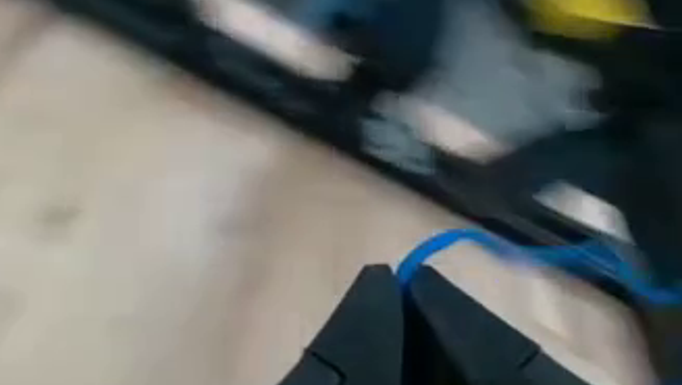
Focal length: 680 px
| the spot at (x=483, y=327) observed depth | 8.1 cm. |
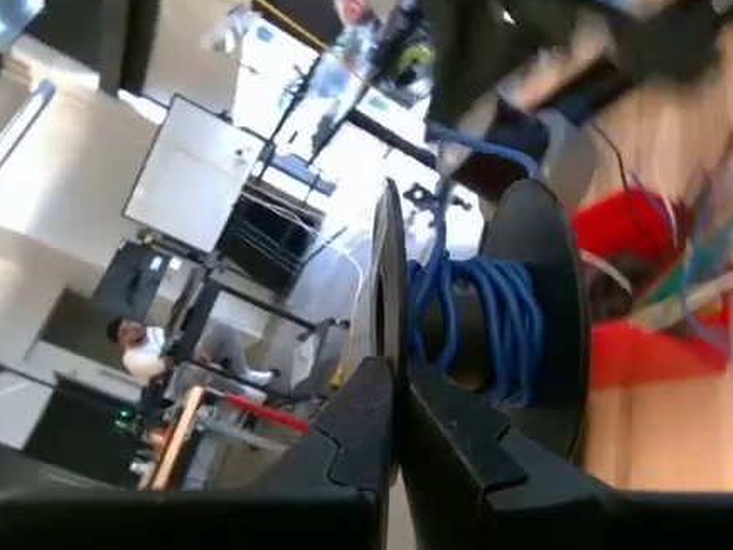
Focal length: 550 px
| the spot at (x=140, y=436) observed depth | 299.5 cm. |
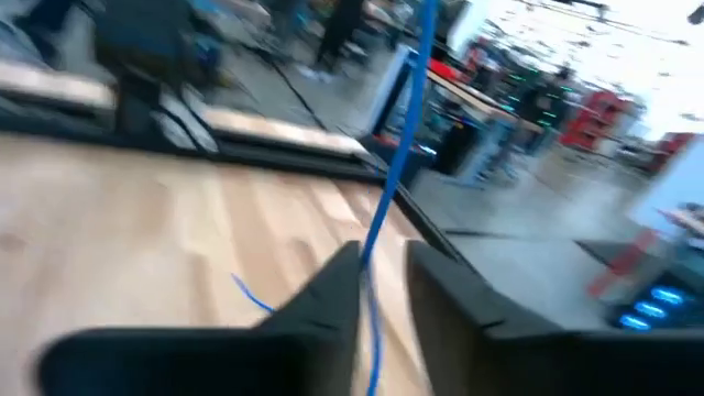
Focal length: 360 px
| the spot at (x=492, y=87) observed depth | 328.5 cm. |
